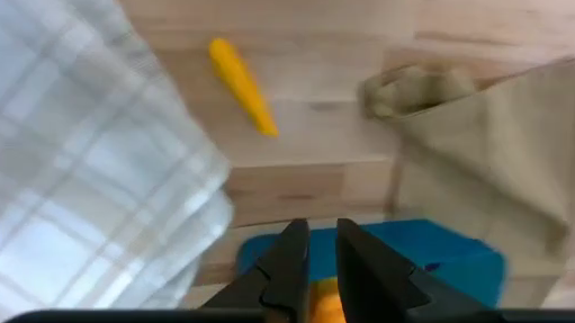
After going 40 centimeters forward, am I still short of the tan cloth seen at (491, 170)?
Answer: no
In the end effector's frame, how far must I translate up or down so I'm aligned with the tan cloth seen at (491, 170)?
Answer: down by 4.0 centimeters
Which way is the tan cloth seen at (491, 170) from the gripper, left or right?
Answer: right
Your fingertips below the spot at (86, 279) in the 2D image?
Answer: no
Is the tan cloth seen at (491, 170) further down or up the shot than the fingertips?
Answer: up
